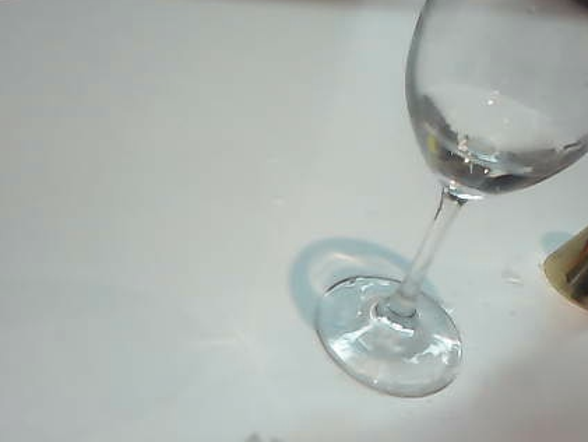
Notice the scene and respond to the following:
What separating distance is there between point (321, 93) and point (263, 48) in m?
0.076

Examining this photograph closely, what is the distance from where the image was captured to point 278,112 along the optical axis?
0.453 m

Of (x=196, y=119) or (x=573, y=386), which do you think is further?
(x=196, y=119)

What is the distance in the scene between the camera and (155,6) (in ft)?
1.782

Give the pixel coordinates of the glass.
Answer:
[521, 66]

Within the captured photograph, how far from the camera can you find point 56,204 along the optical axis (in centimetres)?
32.7

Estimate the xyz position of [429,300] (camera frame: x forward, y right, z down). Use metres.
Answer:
(0.329, 0.071, 0.041)

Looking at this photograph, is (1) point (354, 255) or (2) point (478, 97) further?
(1) point (354, 255)

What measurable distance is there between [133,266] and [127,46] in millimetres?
230

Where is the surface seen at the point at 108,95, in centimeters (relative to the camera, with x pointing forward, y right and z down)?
(41.7, -12.0, -8.1)

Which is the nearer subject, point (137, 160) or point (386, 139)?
point (137, 160)

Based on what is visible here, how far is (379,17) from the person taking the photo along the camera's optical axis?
25.86 inches

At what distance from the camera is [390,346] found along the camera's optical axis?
0.968 feet

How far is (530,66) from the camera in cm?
19.7

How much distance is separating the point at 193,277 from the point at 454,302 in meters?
0.140

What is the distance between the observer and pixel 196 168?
1.242 feet

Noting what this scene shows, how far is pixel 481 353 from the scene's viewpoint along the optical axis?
1.031 feet
